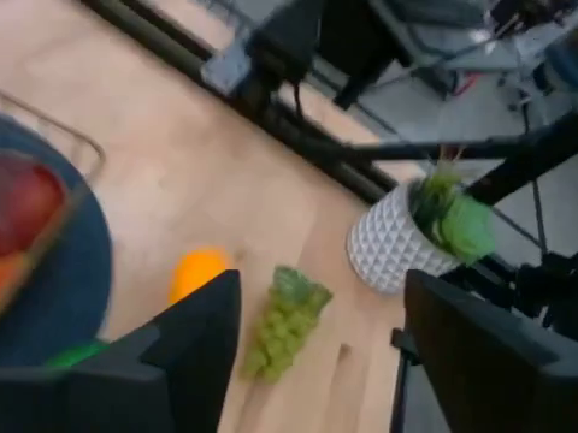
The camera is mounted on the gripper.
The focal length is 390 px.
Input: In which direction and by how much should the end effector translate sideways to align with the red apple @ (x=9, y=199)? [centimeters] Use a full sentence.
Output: The side offset from the fingertips to the red apple @ (x=9, y=199) works out to 21.2 centimeters left.
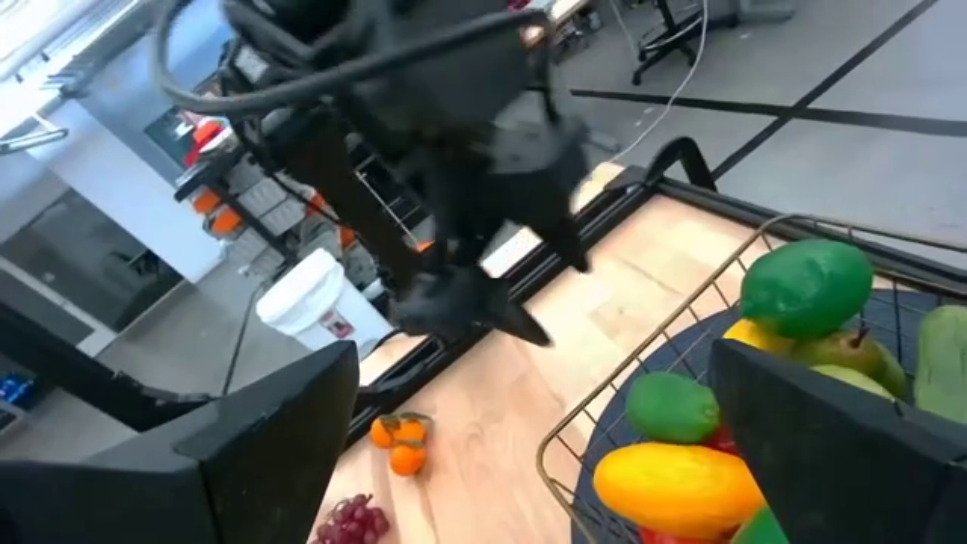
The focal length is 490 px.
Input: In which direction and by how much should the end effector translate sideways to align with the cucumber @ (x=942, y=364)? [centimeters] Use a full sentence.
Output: The side offset from the fingertips to the cucumber @ (x=942, y=364) works out to 23.9 centimeters right.
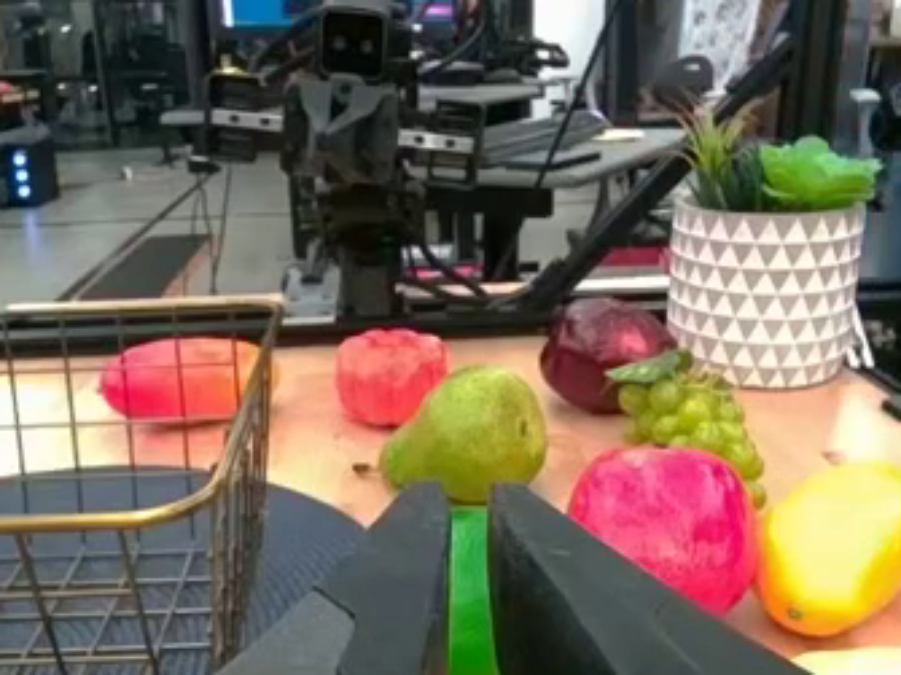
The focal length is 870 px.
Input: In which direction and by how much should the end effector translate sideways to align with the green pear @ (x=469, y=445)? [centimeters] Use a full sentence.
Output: The side offset from the fingertips to the green pear @ (x=469, y=445) works out to 3.2 centimeters right.
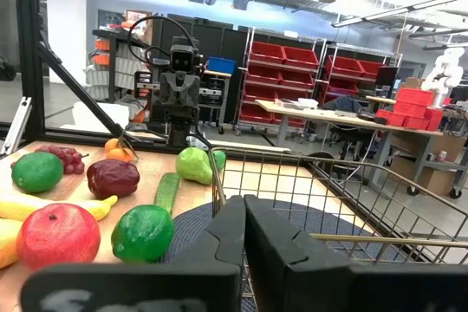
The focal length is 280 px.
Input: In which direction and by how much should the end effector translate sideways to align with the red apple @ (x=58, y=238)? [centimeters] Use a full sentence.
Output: The side offset from the fingertips to the red apple @ (x=58, y=238) works out to 16.3 centimeters left.
